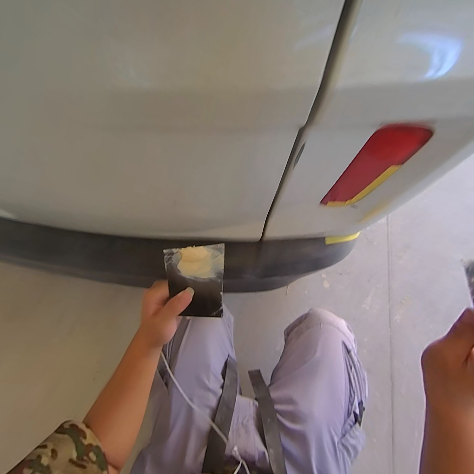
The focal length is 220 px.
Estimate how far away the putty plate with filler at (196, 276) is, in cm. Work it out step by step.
Edges: (193, 246), (193, 316)
Physical size ≈ 9.6 cm
Size in pixels = 316 - 246 = 70 px
Distance = focal length · physical size / size in pixels = 220 · 9.6 / 70 = 30.2 cm
